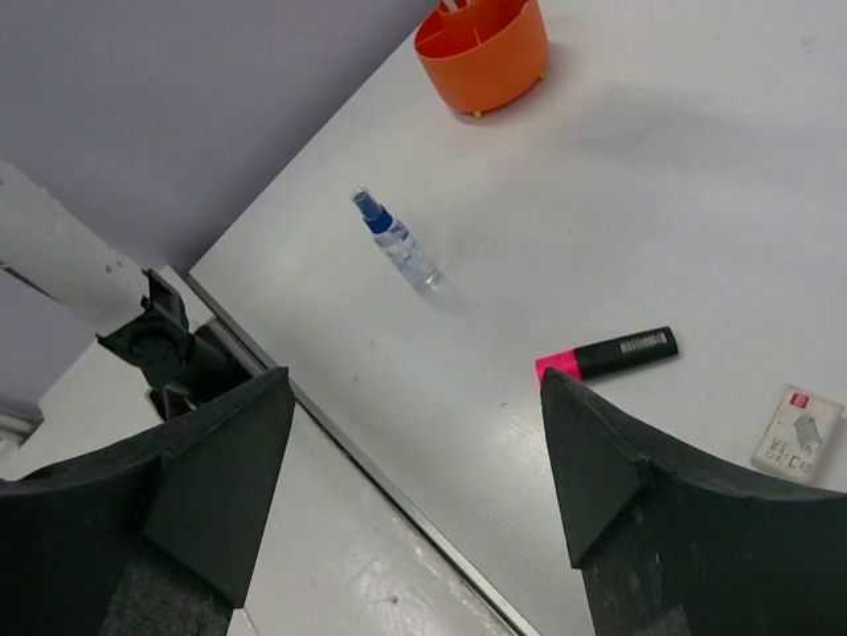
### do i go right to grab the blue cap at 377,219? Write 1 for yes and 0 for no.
0

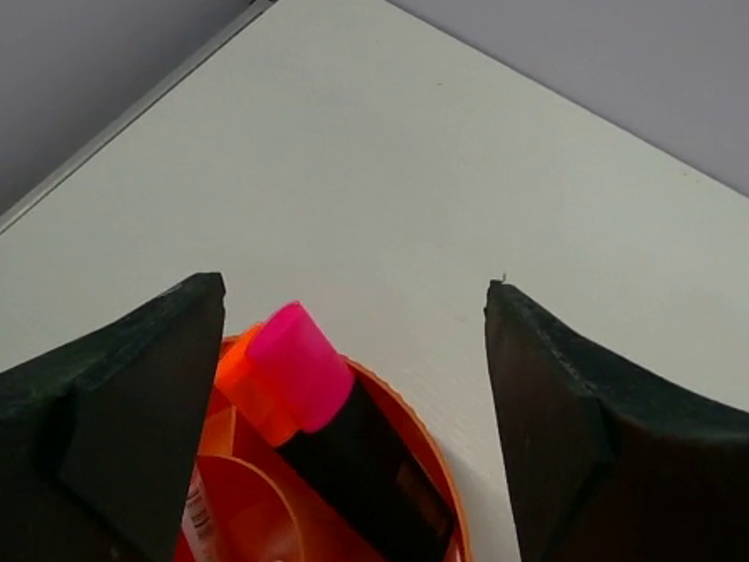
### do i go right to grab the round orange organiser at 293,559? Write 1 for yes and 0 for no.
0

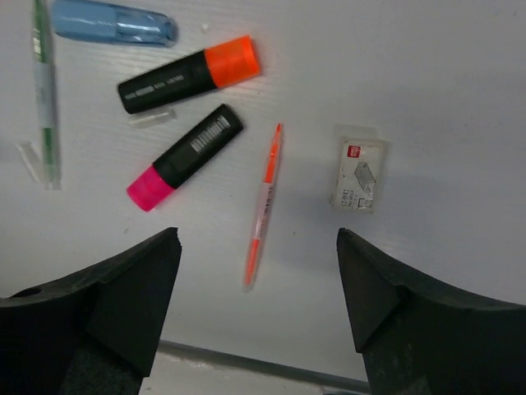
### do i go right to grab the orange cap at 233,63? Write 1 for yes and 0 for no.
0

